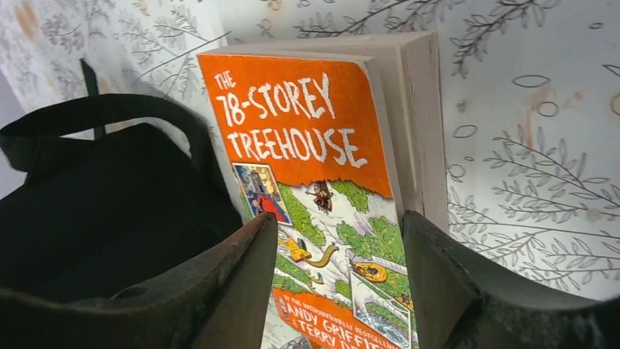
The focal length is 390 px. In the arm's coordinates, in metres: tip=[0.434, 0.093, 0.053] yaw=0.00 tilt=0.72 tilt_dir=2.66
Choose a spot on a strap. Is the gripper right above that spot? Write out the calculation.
Strap: pixel (71, 116)
Where the gripper would land: (352, 205)
Offset right in the image: about -0.262 m
Offset up in the image: about -0.028 m, after correcting for the viewing angle (in raw pixels, the point is above the landing spot)
Image right, in the arm's axes = (cos(yaw), sin(yaw)) = (cos(0.00), sin(0.00)) = (1.000, 0.000)
Image up, in the arm's axes = (-sin(yaw), cos(yaw)) = (0.000, 1.000)
Move = offset right * image right + offset up * image up = -0.262 * (1.000, 0.000) + (-0.028) * (0.000, 1.000) = (-0.262, -0.028) m
New position = tip + move = (0.434, 0.093) + (-0.262, -0.028) = (0.172, 0.065) m
Distance to move = sqrt((-0.262)^2 + (-0.028)^2) = 0.263 m
Lined up (within 0.02 m)? 0.263 >= 0.02, so no
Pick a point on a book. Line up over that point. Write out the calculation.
Book: pixel (325, 101)
Where the gripper would land: (352, 205)
Offset right in the image: about -0.010 m
Offset up in the image: about 0.042 m
Image right, in the arm's axes = (cos(yaw), sin(yaw)) = (cos(0.00), sin(0.00)) = (1.000, 0.000)
Image up, in the arm's axes = (-sin(yaw), cos(yaw)) = (0.000, 1.000)
Move = offset right * image right + offset up * image up = -0.010 * (1.000, 0.000) + 0.042 * (0.000, 1.000) = (-0.010, 0.042) m
New position = tip + move = (0.434, 0.093) + (-0.010, 0.042) = (0.424, 0.135) m
Distance to move = sqrt((-0.010)^2 + 0.042^2) = 0.043 m
Lined up to begin with (within 0.02 m)? 0.043 >= 0.02, so no
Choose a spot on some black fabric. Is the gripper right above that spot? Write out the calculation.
Black fabric: pixel (119, 209)
Where the gripper would land: (352, 205)
Offset right in the image: about -0.187 m
Offset up in the image: about -0.075 m
Image right, in the arm's axes = (cos(yaw), sin(yaw)) = (cos(0.00), sin(0.00)) = (1.000, 0.000)
Image up, in the arm's axes = (-sin(yaw), cos(yaw)) = (0.000, 1.000)
Move = offset right * image right + offset up * image up = -0.187 * (1.000, 0.000) + (-0.075) * (0.000, 1.000) = (-0.187, -0.075) m
New position = tip + move = (0.434, 0.093) + (-0.187, -0.075) = (0.247, 0.018) m
Distance to move = sqrt((-0.187)^2 + (-0.075)^2) = 0.201 m
Lined up (within 0.02 m)? 0.201 >= 0.02, so no
